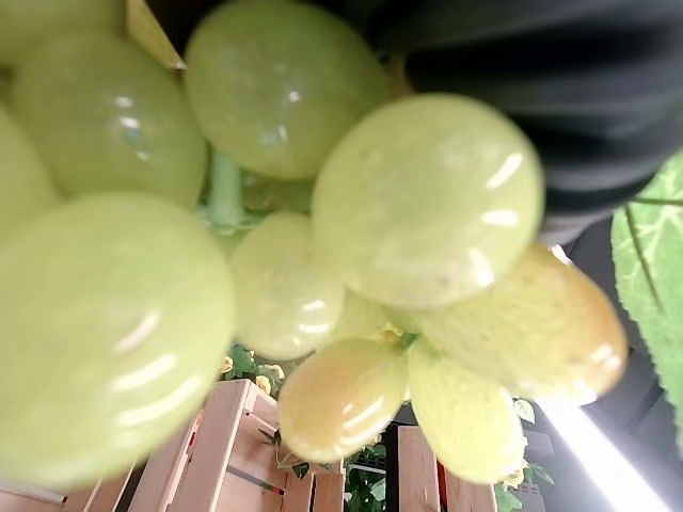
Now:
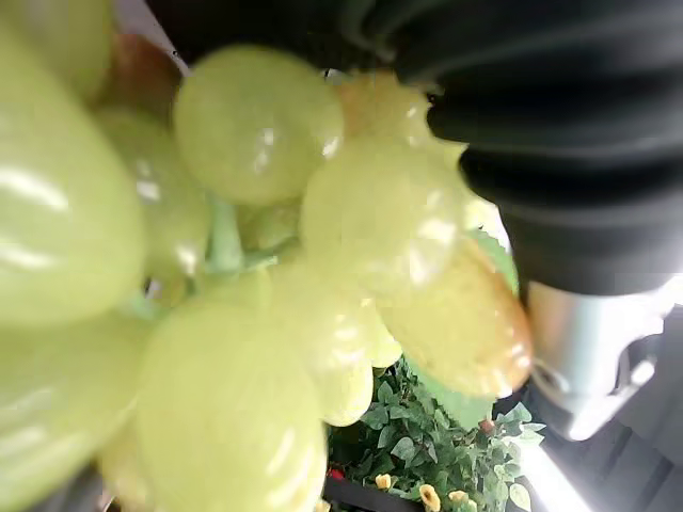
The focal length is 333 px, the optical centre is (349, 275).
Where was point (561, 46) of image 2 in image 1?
on the gripper
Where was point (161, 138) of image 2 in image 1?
moved
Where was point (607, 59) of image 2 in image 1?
on the gripper
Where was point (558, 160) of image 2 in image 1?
on the gripper
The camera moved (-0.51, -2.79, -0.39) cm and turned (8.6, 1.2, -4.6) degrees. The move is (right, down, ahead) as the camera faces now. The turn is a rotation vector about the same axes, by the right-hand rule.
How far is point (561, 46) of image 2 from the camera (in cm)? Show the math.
Same point in image 1: it moves with the camera, so can't triangulate
Depth ≈ 6.5 cm
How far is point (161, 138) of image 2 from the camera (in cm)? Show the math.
Same point in image 1: it moved, so can't triangulate
Depth ≈ 6.8 cm
